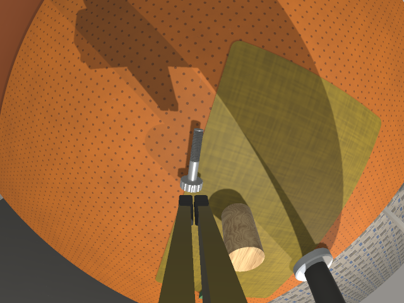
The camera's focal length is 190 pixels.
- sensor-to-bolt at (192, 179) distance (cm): 23
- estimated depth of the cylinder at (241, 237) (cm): 20
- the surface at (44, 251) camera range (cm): 38
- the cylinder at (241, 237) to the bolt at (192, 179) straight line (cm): 9
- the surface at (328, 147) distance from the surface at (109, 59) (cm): 32
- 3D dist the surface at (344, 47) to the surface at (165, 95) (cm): 26
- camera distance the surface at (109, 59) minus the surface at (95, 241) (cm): -10
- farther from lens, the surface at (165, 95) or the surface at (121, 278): surface at (121, 278)
